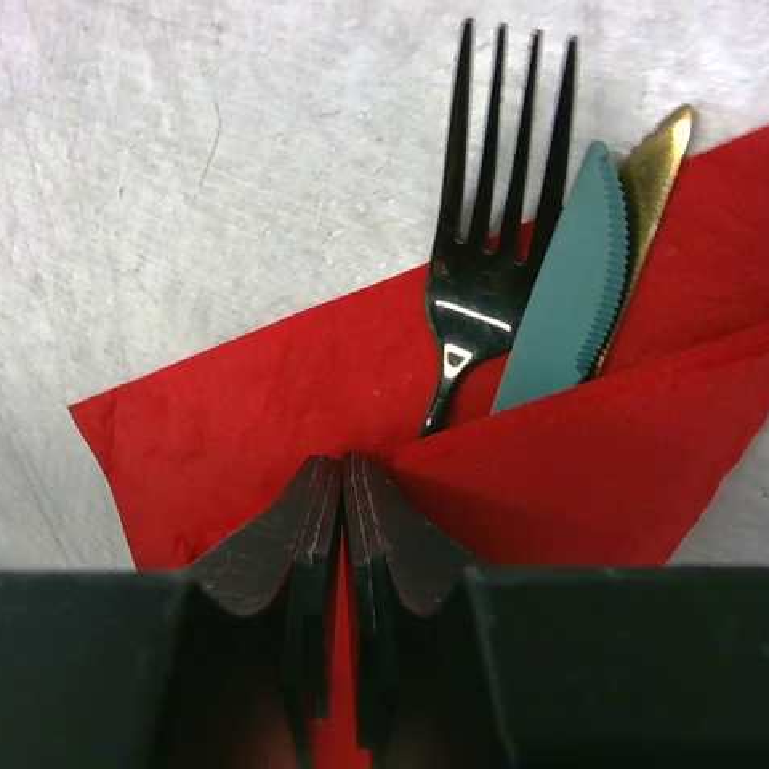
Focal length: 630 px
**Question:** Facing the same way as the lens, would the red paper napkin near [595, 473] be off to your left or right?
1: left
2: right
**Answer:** 2

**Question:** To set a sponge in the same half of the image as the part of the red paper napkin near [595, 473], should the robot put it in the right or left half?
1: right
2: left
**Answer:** 1

